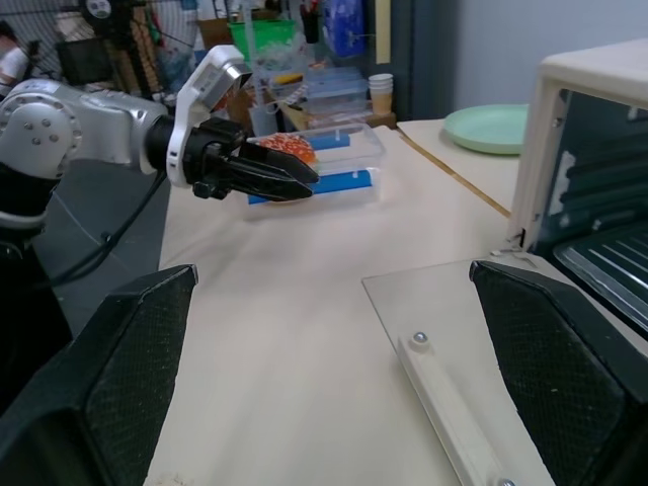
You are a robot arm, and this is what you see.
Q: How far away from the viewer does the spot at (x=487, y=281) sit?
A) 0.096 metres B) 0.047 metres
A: A
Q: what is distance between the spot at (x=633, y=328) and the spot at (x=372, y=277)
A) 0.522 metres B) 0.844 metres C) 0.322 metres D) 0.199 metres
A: D
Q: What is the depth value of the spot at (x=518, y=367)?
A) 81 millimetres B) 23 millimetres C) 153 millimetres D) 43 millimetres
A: A
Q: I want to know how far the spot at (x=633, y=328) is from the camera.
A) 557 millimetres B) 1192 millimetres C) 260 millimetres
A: C
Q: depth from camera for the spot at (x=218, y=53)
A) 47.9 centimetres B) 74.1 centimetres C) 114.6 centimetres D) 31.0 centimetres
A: D
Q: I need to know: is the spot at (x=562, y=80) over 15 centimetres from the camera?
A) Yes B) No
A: A
